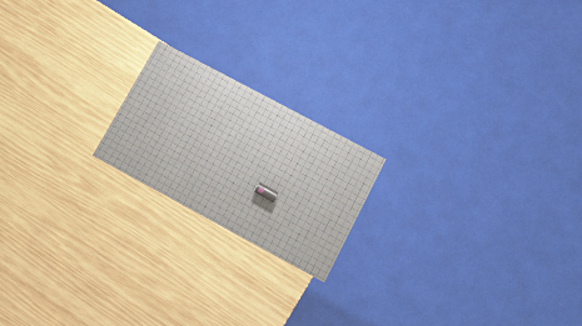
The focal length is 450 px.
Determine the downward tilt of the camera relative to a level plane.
85 degrees

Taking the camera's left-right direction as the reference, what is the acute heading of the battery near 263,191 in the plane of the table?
29 degrees

